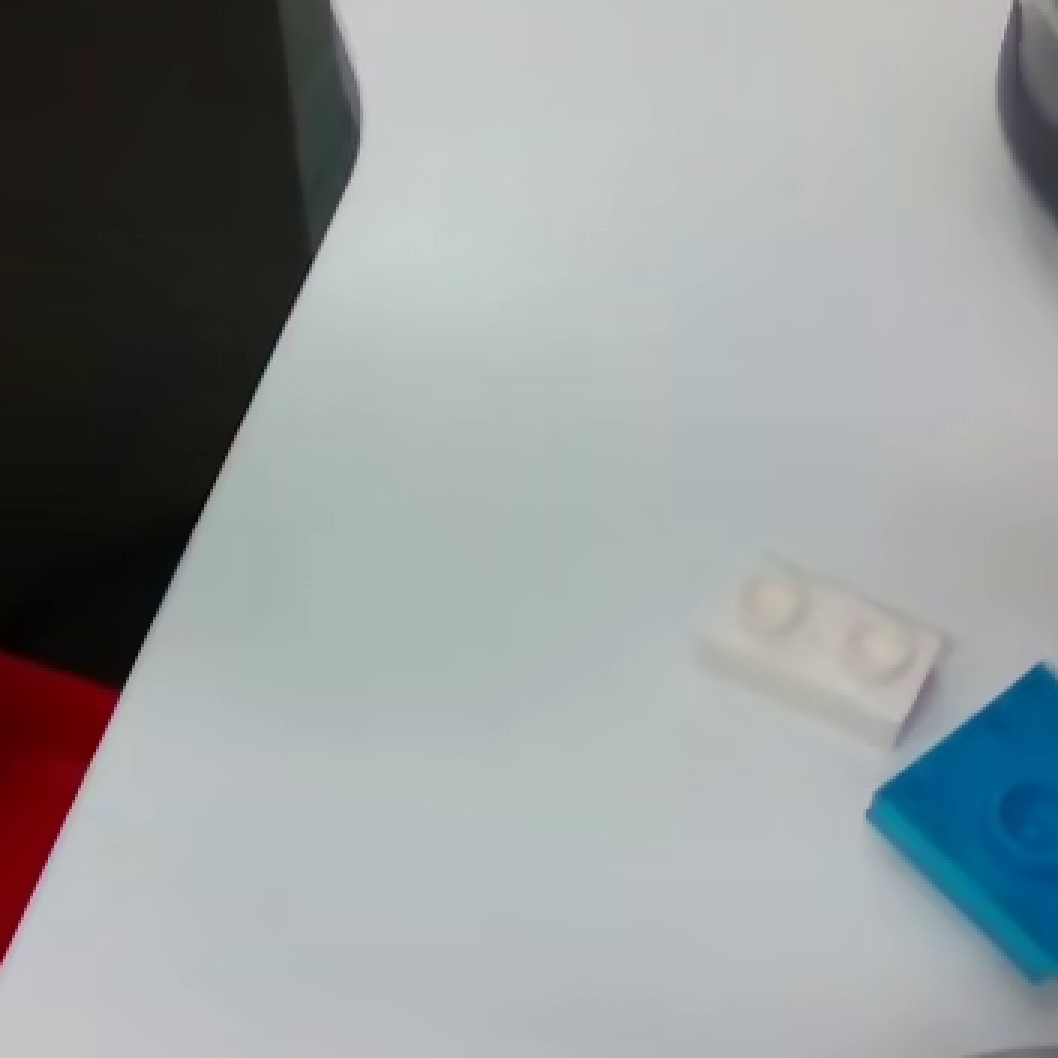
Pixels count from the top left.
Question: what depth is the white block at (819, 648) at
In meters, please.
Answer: About 0.272 m.

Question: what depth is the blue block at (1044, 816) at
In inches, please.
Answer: It's about 10.0 in away.

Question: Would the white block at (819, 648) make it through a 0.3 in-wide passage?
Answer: No

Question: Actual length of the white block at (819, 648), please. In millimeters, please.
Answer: 32 mm, roughly.

